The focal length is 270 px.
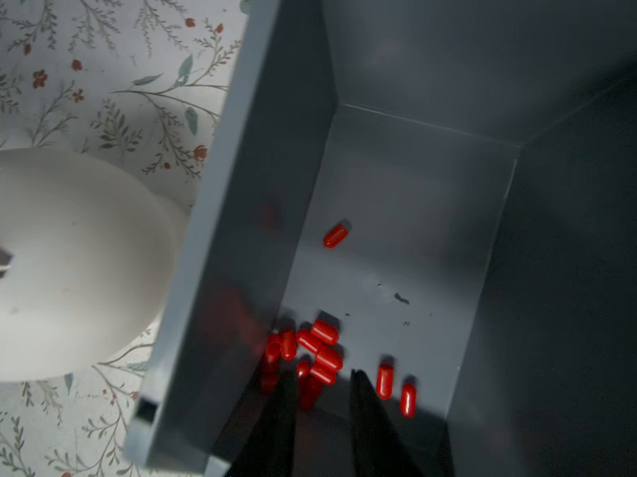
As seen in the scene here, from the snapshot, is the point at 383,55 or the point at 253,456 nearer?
the point at 253,456

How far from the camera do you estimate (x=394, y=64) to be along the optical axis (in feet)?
0.463

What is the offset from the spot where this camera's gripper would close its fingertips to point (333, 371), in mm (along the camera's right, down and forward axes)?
(7, 37, 90)

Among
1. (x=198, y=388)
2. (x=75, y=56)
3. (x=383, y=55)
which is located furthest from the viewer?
(x=75, y=56)

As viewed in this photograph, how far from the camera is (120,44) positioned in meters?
0.236

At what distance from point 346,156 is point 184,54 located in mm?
162

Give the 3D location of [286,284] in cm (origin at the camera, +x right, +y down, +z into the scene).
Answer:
(-2.3, 3.1, 19.7)

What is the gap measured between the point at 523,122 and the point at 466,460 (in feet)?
0.611

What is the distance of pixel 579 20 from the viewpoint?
91mm

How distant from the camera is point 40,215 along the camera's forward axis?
0.385ft

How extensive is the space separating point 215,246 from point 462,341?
0.172 metres

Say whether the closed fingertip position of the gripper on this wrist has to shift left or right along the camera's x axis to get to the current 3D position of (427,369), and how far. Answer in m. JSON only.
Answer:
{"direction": "right", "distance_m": 0.072}

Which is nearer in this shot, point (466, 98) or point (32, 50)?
point (466, 98)

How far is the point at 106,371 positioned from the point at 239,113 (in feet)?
0.800

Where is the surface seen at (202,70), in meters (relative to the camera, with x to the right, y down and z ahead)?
(-0.096, -0.131, 0.223)

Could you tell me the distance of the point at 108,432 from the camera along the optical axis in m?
0.219

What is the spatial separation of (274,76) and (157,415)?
0.109 meters

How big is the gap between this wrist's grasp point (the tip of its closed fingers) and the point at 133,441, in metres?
0.063

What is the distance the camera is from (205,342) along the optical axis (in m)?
0.100

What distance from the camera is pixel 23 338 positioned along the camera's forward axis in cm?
11.7

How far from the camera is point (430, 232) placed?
0.186m

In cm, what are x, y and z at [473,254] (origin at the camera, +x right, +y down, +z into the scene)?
(10.7, 1.0, 18.1)

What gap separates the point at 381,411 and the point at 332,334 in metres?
0.113

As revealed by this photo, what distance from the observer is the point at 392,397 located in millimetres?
185

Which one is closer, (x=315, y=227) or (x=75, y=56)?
(x=315, y=227)

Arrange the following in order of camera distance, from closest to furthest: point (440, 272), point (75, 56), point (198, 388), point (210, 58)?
1. point (198, 388)
2. point (440, 272)
3. point (210, 58)
4. point (75, 56)

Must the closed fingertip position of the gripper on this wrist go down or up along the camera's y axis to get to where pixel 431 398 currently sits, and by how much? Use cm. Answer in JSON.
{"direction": "down", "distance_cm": 5.2}
